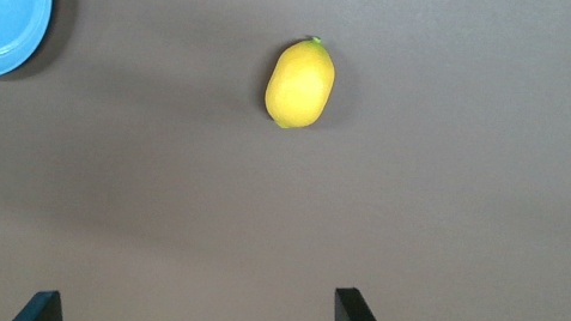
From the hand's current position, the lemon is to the right.
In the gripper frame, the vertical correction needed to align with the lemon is 7 cm up.
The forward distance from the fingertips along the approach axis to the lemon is 27 cm.
